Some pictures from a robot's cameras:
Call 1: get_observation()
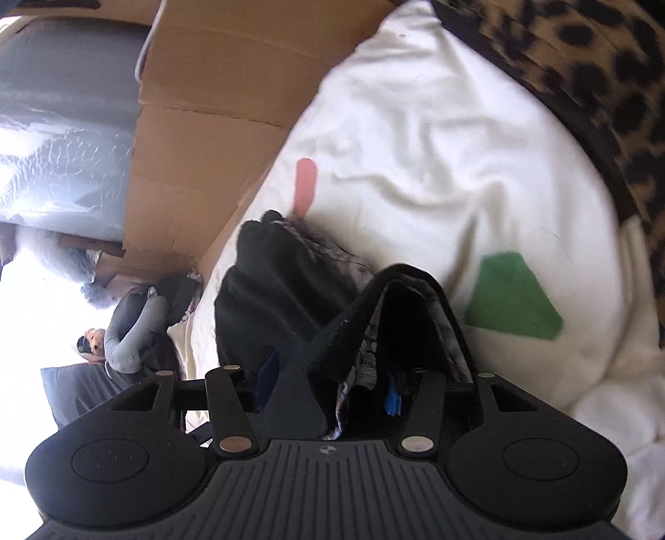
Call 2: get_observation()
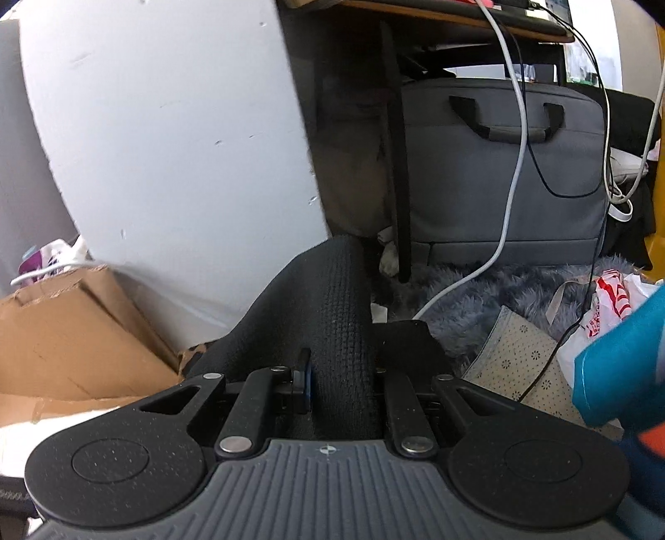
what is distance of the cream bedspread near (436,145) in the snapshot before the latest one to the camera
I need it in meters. 0.171 metres.
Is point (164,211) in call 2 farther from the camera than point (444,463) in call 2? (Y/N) Y.
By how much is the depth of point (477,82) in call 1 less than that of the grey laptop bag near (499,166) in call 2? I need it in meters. 0.232 metres.
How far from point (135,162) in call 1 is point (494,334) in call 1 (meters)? 0.522 metres.
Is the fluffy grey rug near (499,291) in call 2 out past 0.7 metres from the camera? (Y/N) N.
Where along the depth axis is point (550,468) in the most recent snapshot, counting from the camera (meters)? 0.041 metres.
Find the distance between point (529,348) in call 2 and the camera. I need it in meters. 0.285 metres.
